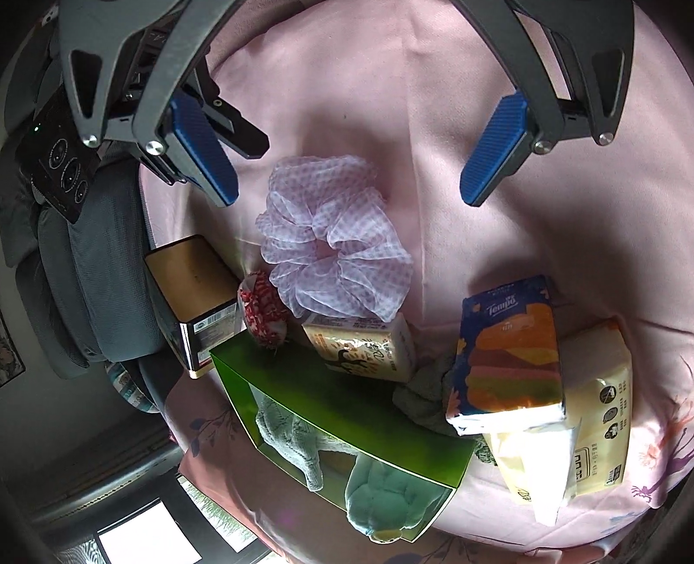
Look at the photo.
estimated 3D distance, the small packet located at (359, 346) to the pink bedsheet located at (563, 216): 14 cm
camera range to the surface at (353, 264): 14 cm
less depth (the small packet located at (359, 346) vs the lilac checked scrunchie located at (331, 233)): the lilac checked scrunchie
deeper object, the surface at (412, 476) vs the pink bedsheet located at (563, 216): the surface at (412, 476)
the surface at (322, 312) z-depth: 16 cm
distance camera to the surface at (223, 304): 27 cm
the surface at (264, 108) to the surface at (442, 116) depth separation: 7 cm
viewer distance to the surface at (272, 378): 22 cm
